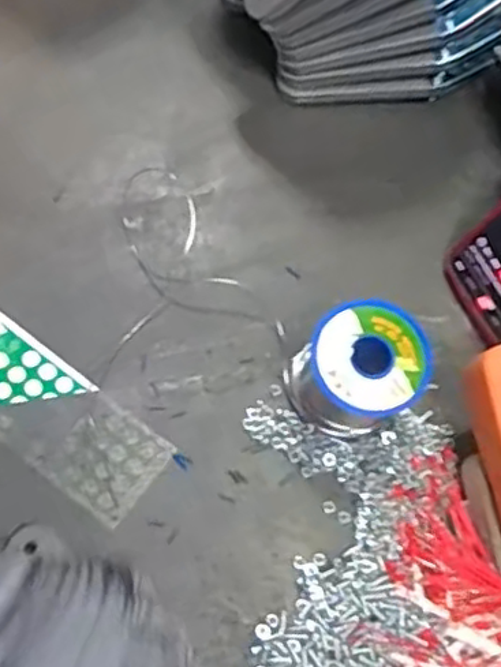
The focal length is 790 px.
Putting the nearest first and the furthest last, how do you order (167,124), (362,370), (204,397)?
(362,370) → (204,397) → (167,124)

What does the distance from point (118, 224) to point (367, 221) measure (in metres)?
0.166

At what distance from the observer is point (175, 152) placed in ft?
1.762

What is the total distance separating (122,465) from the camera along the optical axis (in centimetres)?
45.6

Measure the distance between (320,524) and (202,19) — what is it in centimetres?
35.3

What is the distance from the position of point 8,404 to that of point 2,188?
14.4 centimetres

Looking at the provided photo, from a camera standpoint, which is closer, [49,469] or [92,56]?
[49,469]

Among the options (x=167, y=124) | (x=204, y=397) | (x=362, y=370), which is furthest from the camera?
(x=167, y=124)

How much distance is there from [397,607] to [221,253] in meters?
0.245

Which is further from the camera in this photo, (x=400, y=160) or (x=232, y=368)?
(x=400, y=160)

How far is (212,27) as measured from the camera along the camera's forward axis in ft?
1.877

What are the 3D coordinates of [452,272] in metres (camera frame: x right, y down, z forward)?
(0.130, -0.038, 0.528)

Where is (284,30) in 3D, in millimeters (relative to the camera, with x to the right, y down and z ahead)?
(19, -180, 503)

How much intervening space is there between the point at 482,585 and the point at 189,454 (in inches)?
7.14

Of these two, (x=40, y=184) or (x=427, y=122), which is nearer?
(x=40, y=184)

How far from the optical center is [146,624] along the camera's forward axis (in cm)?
34.8

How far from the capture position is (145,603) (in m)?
0.360

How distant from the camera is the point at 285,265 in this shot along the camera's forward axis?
20.57 inches

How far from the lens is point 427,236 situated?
1.780 feet

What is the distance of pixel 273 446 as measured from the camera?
18.53 inches

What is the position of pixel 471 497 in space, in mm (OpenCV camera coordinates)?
(126, 94, 452)

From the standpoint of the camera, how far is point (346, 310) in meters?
0.442

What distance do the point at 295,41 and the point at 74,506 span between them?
31.3 cm
